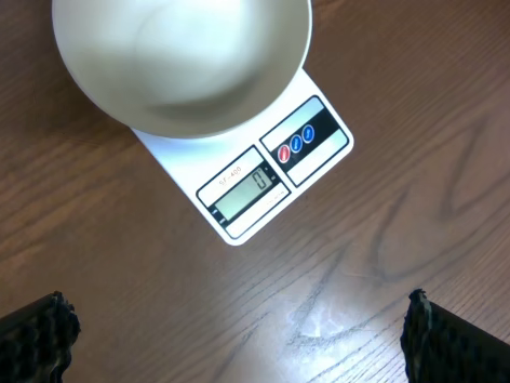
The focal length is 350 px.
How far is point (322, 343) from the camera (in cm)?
32.8
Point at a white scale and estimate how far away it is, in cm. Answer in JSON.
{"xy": [243, 171], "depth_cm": 30.9}
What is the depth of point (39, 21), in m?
0.32
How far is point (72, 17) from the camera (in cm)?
22.9
